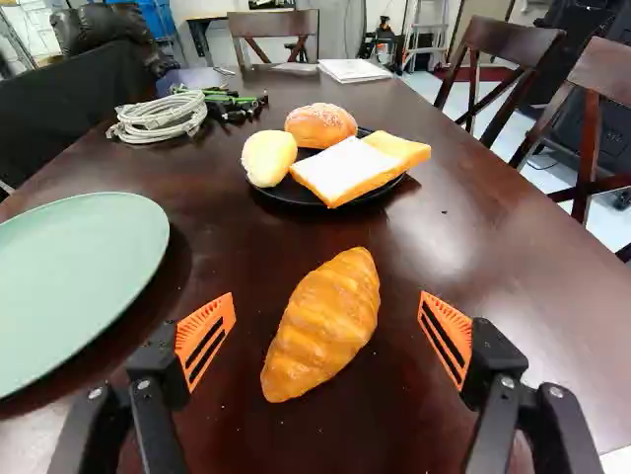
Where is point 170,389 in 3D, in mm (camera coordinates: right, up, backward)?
(-74, -67, -110)

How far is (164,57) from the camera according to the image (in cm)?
229.9

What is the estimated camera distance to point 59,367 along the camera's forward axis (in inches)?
6.93

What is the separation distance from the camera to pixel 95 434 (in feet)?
0.277

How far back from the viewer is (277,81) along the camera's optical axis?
75.1 cm

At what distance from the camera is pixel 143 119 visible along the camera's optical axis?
43.8cm

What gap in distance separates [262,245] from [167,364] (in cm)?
16.6

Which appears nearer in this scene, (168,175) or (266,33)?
(168,175)

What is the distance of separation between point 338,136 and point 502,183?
0.822ft

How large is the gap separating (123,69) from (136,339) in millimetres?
852

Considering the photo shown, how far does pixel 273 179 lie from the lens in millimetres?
307

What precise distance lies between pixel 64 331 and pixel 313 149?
37.0 centimetres

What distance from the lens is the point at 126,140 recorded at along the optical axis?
1.462 ft

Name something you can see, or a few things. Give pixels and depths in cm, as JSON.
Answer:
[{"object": "black plate", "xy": [288, 194], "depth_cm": 31.4}, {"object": "golden-brown croissant", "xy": [324, 324], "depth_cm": 15.8}, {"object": "white notebook", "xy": [354, 71], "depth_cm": 77.1}, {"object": "pale green plate", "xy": [79, 272], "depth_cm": 23.4}]

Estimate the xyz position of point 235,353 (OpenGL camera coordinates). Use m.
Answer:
(-0.071, -0.084, -0.186)

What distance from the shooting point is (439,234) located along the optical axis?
0.272 meters

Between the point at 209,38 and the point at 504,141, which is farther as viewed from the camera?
the point at 209,38
